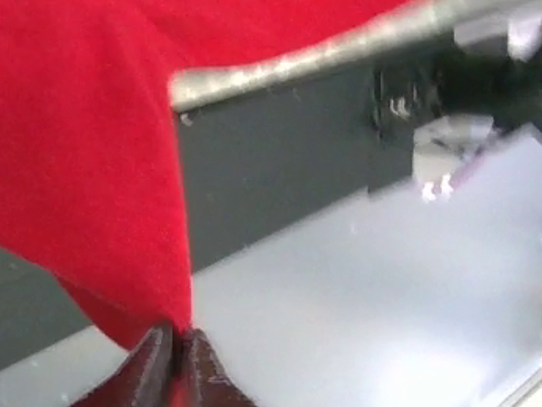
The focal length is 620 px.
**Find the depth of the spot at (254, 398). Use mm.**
Close to 531 mm.

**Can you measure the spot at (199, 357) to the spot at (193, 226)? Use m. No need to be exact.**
Looks like 0.34 m.

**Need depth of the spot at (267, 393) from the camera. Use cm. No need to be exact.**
Estimated at 54 cm.

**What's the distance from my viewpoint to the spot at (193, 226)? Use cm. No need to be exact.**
The spot at (193, 226) sits about 45 cm away.

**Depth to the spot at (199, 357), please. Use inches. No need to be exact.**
It's roughly 5 in from the lens.

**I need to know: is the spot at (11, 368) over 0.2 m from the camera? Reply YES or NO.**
YES

